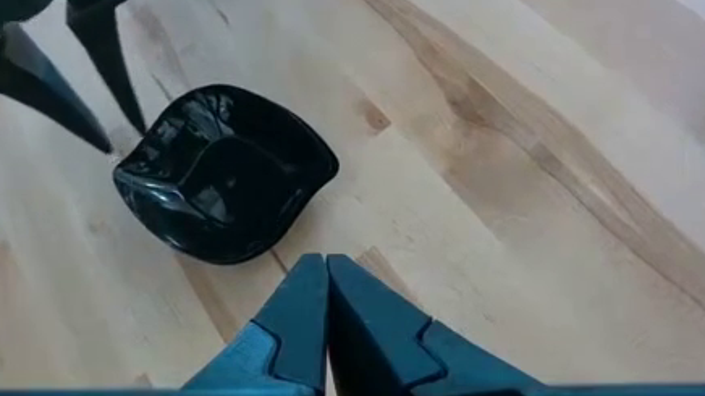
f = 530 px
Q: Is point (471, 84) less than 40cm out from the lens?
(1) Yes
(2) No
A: (1) Yes
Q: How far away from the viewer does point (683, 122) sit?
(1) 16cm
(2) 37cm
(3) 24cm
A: (3) 24cm
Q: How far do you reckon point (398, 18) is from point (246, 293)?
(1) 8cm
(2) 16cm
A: (2) 16cm
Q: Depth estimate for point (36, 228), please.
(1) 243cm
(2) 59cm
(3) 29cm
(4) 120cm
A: (3) 29cm
